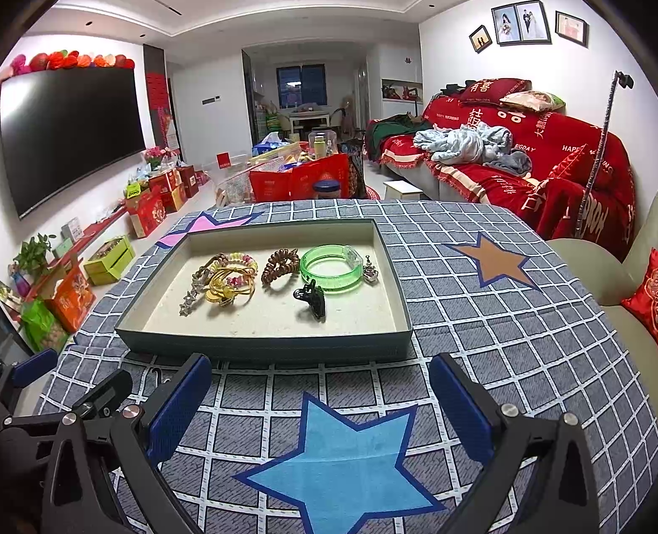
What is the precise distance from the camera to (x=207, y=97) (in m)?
3.560

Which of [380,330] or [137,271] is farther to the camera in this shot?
[137,271]

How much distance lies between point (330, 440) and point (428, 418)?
2.94 inches

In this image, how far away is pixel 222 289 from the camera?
0.267 metres

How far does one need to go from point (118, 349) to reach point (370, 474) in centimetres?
28.5

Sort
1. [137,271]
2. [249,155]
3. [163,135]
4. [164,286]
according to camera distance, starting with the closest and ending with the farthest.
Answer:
[164,286] < [137,271] < [249,155] < [163,135]

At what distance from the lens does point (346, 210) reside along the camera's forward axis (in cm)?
48.0

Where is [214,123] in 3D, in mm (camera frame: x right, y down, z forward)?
(-2030, -2646, 3845)

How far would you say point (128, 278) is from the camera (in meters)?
0.329

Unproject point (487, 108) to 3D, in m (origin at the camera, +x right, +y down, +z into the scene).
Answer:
(1.289, -1.299, 1.506)

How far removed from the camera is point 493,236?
15.07 inches

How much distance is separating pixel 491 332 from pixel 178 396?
266mm

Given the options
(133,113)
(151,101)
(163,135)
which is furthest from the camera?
(163,135)

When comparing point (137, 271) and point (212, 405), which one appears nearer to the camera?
point (212, 405)

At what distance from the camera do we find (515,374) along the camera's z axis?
0.576 feet

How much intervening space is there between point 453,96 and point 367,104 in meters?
3.056

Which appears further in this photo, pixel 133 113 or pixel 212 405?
pixel 133 113

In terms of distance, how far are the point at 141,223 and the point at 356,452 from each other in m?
2.330

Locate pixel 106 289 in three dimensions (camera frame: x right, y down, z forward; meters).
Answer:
(-1.475, 0.119, 1.240)

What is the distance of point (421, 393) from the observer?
0.581 feet

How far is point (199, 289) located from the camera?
28.0 cm

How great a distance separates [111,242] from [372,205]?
1.940 m

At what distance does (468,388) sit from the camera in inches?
2.75
